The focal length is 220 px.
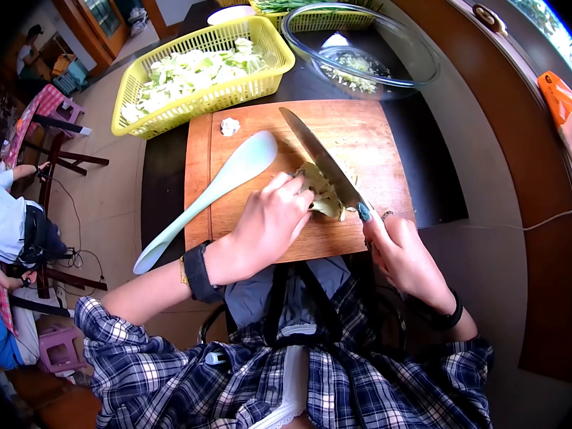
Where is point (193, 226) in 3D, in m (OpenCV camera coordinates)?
(-0.134, 0.016, 0.298)

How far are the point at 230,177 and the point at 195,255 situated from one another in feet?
0.444

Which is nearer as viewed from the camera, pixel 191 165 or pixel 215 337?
pixel 191 165

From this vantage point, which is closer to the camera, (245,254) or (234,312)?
(245,254)

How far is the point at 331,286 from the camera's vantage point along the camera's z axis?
534mm

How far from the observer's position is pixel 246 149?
314mm

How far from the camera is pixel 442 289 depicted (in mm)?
180

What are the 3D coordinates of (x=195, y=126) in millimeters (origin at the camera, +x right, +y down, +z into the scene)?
(-157, -154, 335)

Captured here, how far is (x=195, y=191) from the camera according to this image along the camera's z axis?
0.309m

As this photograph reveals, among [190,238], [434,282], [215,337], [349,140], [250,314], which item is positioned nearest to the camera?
[434,282]

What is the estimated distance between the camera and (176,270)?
0.204 m

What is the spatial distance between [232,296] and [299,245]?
1.146 feet

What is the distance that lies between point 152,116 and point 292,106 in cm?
23.5

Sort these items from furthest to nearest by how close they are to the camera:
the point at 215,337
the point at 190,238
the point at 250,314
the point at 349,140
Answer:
the point at 215,337
the point at 250,314
the point at 349,140
the point at 190,238

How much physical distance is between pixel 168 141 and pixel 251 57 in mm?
232

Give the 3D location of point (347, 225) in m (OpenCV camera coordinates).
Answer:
(0.085, 0.015, 0.295)

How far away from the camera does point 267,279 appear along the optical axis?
0.538 m

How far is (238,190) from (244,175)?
0.023 meters

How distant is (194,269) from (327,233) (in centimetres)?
17.6

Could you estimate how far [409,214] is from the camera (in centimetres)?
29.8

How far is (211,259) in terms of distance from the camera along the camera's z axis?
20.7 cm

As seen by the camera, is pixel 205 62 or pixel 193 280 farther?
pixel 205 62

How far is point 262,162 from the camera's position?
0.313 m
